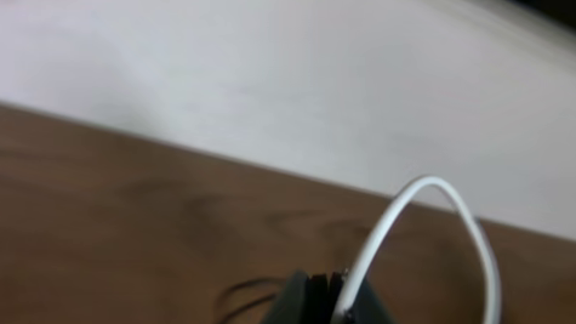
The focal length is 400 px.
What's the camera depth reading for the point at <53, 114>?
~0.587 m.
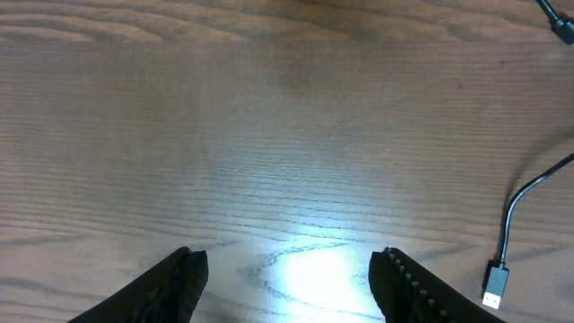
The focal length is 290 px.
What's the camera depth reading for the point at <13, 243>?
~0.288 m.
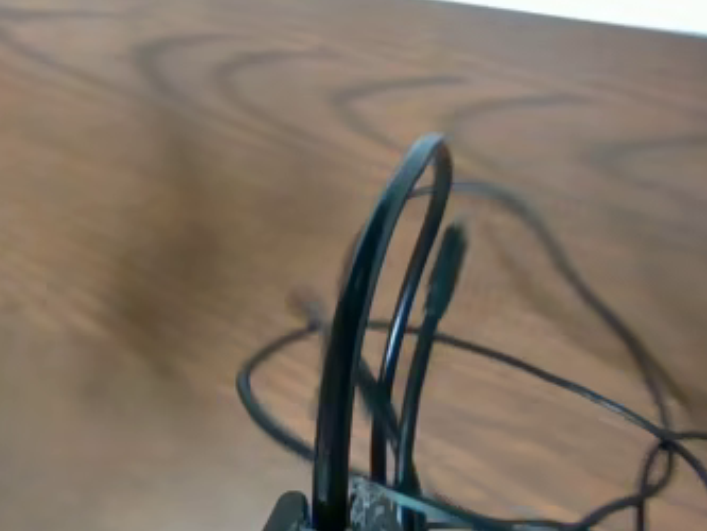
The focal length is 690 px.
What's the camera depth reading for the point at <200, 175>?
~0.547 m.
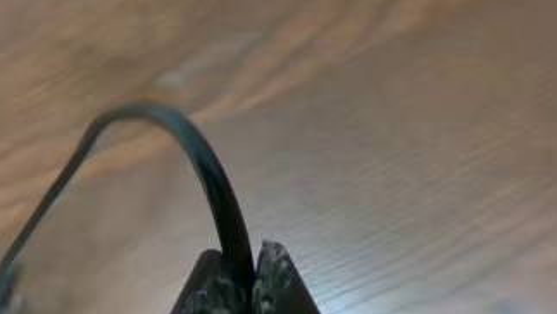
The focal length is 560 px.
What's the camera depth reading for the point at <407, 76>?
~0.372 m.
